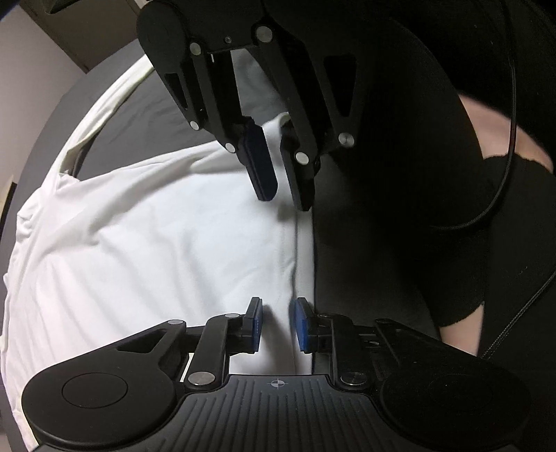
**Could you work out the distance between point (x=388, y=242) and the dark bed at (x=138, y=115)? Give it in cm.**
It's about 33.1cm.

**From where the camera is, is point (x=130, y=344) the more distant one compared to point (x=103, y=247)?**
No

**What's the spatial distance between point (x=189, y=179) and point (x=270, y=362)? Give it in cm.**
Approximately 17.2cm.

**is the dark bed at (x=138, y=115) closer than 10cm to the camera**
No

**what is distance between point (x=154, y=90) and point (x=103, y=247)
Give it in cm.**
~22.3cm

